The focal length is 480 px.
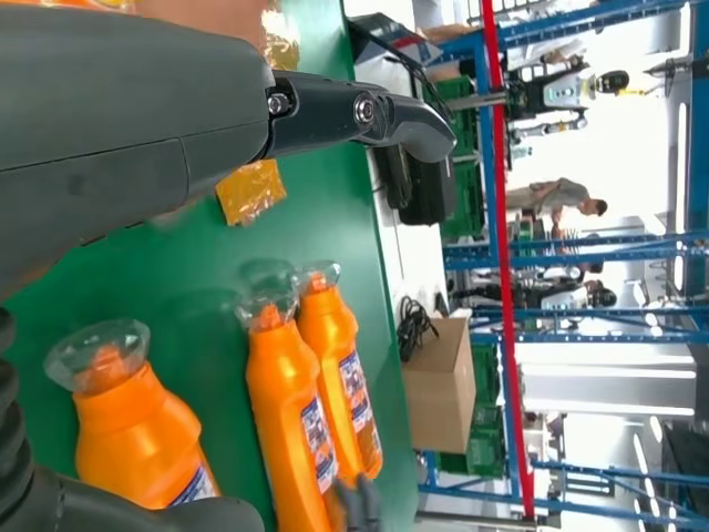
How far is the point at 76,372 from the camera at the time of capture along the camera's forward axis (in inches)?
11.32

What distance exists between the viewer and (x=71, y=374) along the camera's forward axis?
28.8 centimetres

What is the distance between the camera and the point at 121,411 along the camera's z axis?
29.4 centimetres

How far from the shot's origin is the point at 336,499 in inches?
21.42
